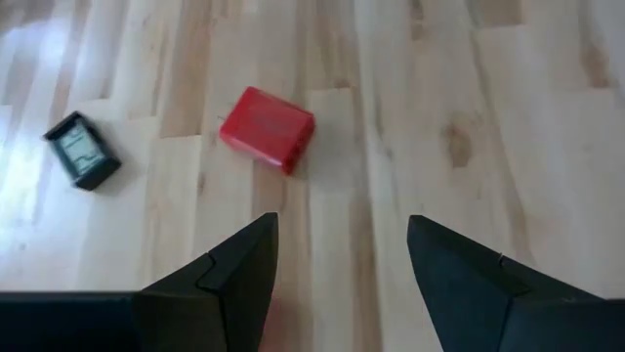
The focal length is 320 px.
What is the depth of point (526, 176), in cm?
21.4
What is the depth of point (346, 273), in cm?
21.1
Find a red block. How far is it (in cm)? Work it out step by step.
Location: (266, 128)
Edge pixels: (231, 111), (306, 147)
Size in the image = sqrt((306 - 231)^2 + (147 - 111)^2) = 83 px
Actual size: about 6.0 cm
Distance from the camera = focal length * actual size / size in the image = 320 * 6.0 / 83 = 23.1 cm
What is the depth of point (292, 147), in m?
0.22
